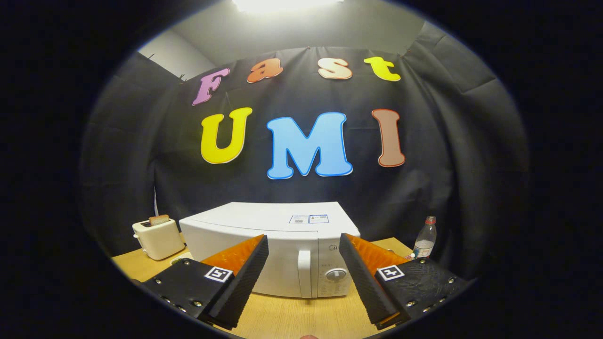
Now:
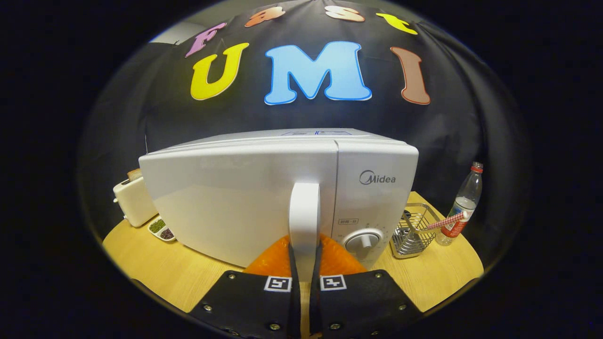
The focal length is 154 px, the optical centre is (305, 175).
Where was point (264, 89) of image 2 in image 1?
[267, 163]
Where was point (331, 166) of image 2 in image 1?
[315, 244]
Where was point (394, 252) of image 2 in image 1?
hidden
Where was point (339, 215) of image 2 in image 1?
[321, 263]
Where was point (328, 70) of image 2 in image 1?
[318, 148]
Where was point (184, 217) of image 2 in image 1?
hidden
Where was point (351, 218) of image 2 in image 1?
[327, 264]
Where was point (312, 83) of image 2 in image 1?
[305, 161]
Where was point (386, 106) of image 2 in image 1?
[365, 173]
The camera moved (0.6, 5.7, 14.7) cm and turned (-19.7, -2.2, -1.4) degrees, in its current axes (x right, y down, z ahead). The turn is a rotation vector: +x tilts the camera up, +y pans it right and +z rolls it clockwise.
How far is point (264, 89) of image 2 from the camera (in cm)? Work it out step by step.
In image 1: (267, 163)
Lens distortion: too large to triangulate
Depth by eye ≈ 42.9 cm
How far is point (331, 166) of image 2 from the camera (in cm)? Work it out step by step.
In image 1: (315, 244)
Lens distortion: too large to triangulate
Depth by eye ≈ 10.9 cm
